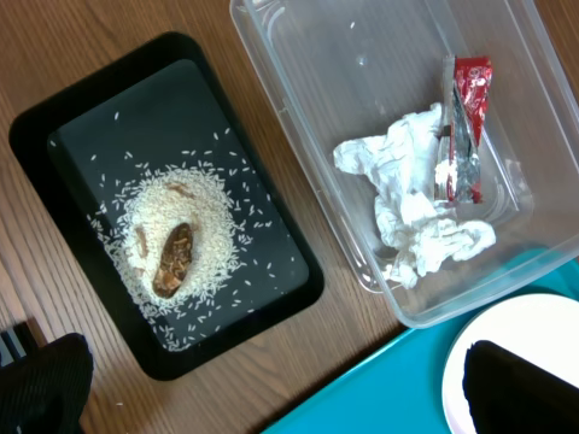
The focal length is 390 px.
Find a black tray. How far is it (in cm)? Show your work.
Position in the image: (156, 88)
Edge pixels: (92, 75), (241, 342)
Apparent size = √((241 - 92)² + (342 - 75)²) = 306 px
Actual size ≈ 28.2 cm
Depth = focal length × actual size / apparent size = 390 × 28.2 / 306 = 35.9 cm
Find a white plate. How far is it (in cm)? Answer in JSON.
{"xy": [542, 326], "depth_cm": 39.3}
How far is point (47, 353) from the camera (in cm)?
7.9
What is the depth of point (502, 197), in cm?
38.6
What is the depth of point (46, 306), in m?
0.381
